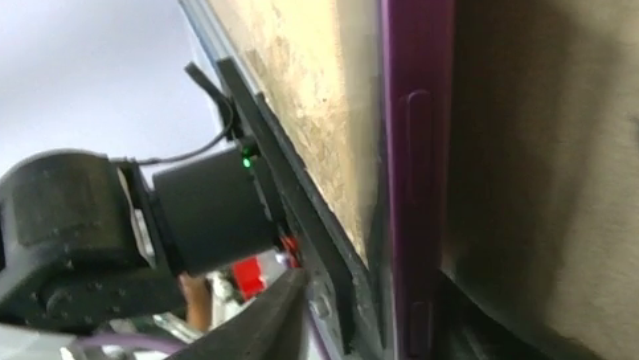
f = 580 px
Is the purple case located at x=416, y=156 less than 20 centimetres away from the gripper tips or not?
yes
